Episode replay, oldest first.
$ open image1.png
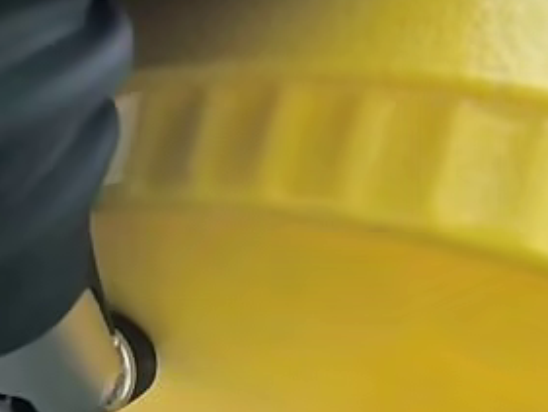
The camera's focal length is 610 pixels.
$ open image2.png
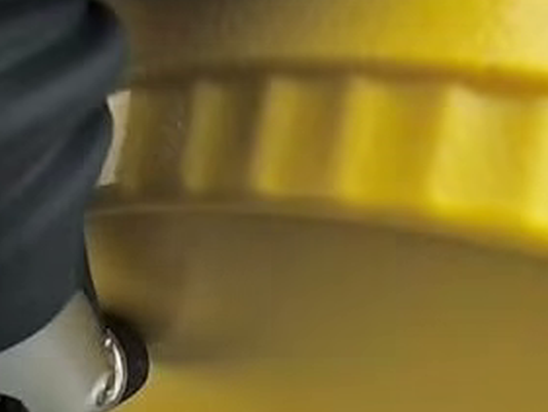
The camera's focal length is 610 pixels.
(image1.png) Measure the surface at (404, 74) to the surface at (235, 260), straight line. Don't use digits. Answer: four centimetres
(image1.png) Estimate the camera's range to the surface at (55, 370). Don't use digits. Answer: nine centimetres
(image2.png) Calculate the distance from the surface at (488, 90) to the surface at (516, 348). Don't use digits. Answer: six centimetres
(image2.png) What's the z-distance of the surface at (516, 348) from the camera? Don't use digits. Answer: eleven centimetres
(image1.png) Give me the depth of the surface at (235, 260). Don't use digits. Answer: ten centimetres
